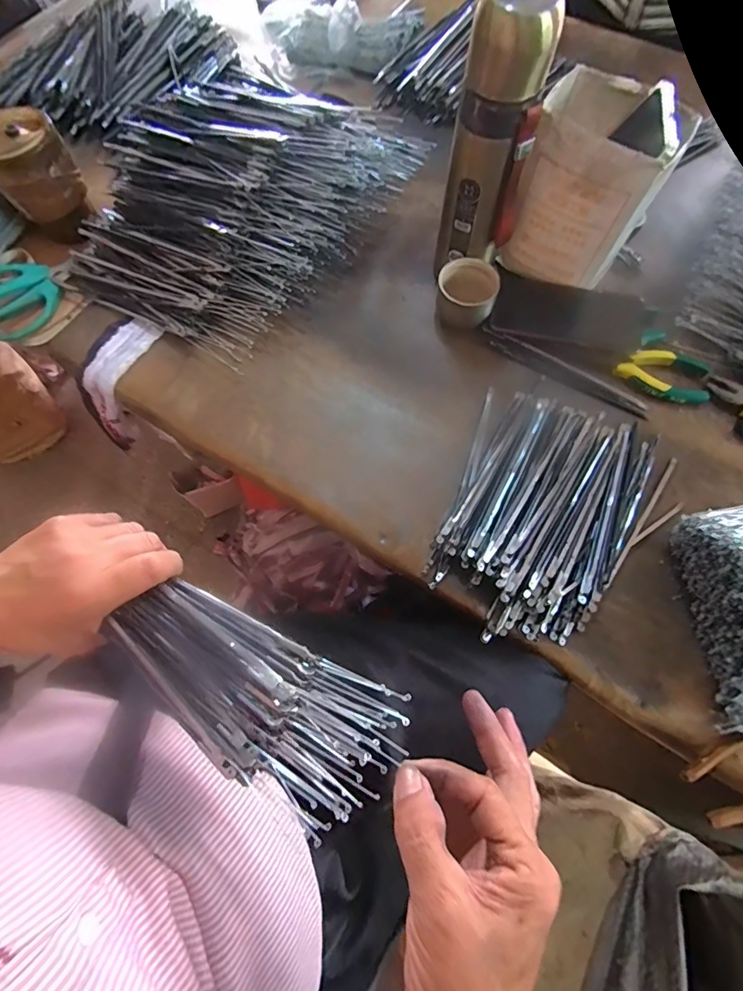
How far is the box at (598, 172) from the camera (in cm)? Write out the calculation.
Edge pixels: (633, 79), (568, 286)
True span: about 22.2 cm
Apparent span = sqrt((633 - 568)^2 + (286 - 79)^2) = 217 px
Focal length: about 440 px
Distance from the camera = focal length * true span / apparent span = 440 * 22.2 / 217 = 45.0 cm
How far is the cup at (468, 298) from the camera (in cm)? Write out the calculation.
Edge pixels: (467, 257), (467, 330)
True span: about 7.9 cm
Apparent span = 330 - 257 = 73 px
Distance from the camera = focal length * true span / apparent span = 440 * 7.9 / 73 = 47.6 cm
